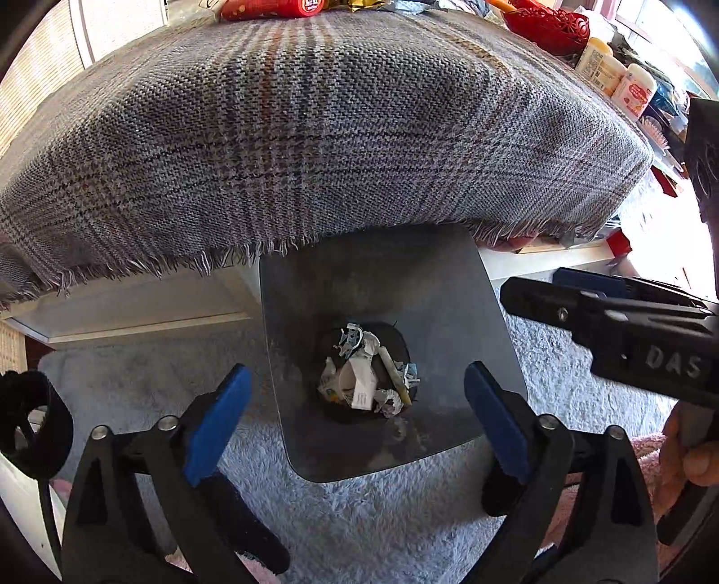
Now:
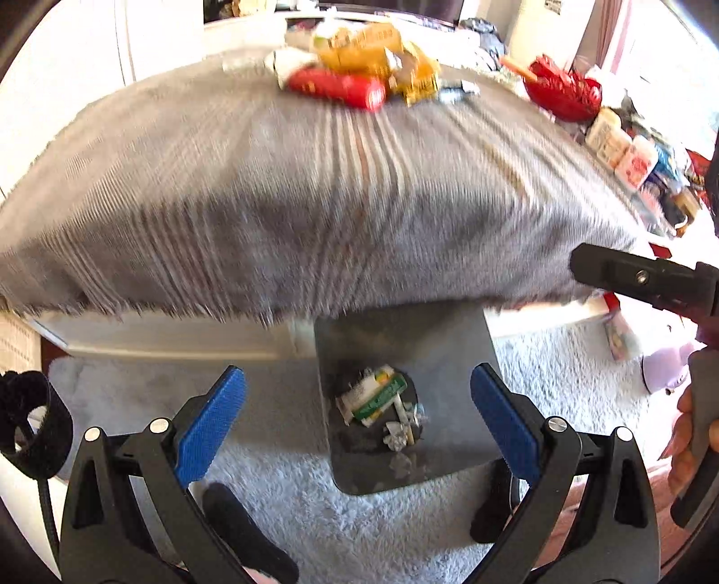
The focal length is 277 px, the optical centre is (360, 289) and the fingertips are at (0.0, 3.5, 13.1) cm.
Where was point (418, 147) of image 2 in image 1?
[354, 29]
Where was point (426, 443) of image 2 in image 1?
[422, 406]
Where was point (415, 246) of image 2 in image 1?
[358, 136]
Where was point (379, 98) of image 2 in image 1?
[315, 3]
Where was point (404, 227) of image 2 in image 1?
[333, 106]
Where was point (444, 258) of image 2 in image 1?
[405, 155]
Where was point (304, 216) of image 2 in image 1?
[198, 110]
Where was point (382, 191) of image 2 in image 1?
[292, 55]
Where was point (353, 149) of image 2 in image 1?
[269, 36]
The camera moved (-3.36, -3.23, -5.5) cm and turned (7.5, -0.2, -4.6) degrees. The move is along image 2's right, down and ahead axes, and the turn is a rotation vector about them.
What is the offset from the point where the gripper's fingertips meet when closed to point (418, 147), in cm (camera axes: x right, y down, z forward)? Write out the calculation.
Match in image 1: (354, 29)
Lens distortion: too large to triangulate
Estimated depth ~ 18.1 cm
Right of the camera ~ 4.2 cm
Down from the camera ~ -10.4 cm
Offset = (right, down, depth) - fingertips = (4.2, -10.4, 18.1) - (0.0, 3.5, 13.1) = (4.2, -13.9, 5.0) cm
If I closed now, would that point be between the fingertips? no
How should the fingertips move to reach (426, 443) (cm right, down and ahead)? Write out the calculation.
Match in image 1: (422, 406)
Lens distortion: too large to triangulate
Estimated depth ~ 22.2 cm
Right of the camera ~ 6.1 cm
Down from the camera ~ 14.1 cm
Offset = (right, down, depth) - fingertips = (6.1, 14.1, 22.2) - (0.0, 3.5, 13.1) = (6.1, 10.6, 9.1) cm
If I closed now, would that point be between the fingertips? no
